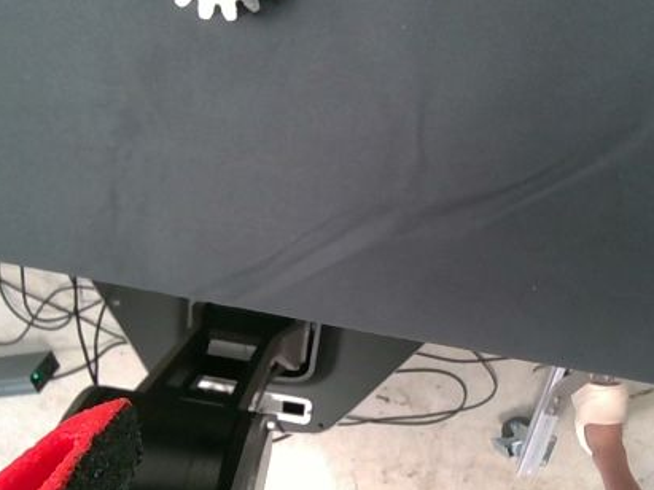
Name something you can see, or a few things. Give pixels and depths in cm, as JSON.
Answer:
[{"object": "black stand", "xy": [223, 412], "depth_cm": 59.3}]

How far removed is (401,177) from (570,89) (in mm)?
69

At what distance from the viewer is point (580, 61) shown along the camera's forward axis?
0.690 ft

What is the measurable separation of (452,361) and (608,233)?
1.30 meters

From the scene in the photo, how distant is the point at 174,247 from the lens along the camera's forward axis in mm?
267

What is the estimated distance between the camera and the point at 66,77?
23.8 cm

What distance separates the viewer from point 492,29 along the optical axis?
0.21 meters

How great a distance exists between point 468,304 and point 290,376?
2.671 feet

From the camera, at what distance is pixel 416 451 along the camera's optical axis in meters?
1.65

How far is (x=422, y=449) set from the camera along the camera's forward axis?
1.64 metres

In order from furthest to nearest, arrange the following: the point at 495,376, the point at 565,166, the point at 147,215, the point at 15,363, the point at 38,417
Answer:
1. the point at 38,417
2. the point at 15,363
3. the point at 495,376
4. the point at 147,215
5. the point at 565,166

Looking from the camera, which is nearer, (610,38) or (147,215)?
(610,38)

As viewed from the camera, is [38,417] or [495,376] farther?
[38,417]

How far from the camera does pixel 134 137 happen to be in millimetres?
246

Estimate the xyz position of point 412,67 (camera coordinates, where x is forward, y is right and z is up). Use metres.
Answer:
(0.220, 0.031, 0.063)

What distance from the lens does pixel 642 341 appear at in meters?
0.26

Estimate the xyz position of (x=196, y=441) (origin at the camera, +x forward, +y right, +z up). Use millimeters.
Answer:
(559, -118, -179)

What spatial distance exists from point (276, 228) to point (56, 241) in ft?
0.32
